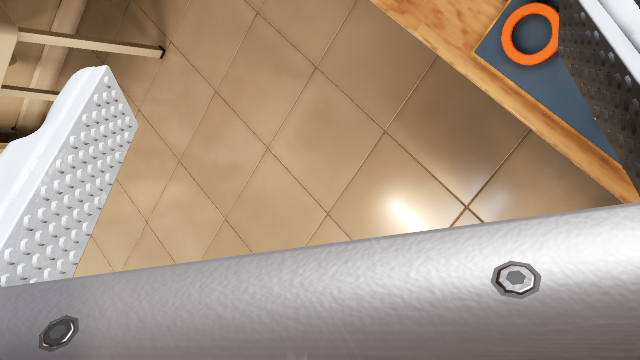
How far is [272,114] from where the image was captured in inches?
72.33

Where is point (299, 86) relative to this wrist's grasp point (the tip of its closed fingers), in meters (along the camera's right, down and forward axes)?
(-0.063, -0.248, 1.619)

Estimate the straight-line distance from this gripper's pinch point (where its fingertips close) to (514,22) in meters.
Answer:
0.39

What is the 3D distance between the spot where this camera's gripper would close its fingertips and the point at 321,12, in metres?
1.62

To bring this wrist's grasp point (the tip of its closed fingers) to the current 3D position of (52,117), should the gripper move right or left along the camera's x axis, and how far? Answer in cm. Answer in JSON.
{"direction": "left", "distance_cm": 6.3}

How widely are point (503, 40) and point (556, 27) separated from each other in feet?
0.14

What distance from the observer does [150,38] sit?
2194mm

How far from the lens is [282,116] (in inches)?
71.36

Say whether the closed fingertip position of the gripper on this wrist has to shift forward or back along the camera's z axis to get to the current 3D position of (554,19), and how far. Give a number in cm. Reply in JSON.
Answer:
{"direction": "forward", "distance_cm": 32.6}

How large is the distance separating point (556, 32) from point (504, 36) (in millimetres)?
42

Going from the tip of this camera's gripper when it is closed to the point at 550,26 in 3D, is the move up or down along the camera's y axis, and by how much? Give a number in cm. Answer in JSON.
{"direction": "up", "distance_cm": 9.4}

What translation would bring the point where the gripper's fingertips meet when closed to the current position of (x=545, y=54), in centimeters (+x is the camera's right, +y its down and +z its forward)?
(18.0, -7.1, 33.1)

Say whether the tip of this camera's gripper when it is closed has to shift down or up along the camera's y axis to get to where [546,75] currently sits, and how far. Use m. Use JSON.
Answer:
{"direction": "up", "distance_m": 0.055}

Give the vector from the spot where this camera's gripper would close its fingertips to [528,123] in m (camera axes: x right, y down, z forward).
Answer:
(0.176, -0.018, 0.359)

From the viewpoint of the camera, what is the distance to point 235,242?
195.3 cm

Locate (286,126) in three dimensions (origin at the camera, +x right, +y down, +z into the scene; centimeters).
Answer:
(-10.2, -16.3, 180.5)

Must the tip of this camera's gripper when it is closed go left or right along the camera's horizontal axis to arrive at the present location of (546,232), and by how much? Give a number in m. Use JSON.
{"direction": "right", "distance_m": 0.022}

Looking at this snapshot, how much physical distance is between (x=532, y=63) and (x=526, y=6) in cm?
4.7

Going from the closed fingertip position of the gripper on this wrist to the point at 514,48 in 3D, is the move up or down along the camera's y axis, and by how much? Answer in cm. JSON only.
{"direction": "up", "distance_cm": 7.9}

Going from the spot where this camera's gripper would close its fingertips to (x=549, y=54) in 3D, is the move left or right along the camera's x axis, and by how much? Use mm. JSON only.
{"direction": "right", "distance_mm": 183}
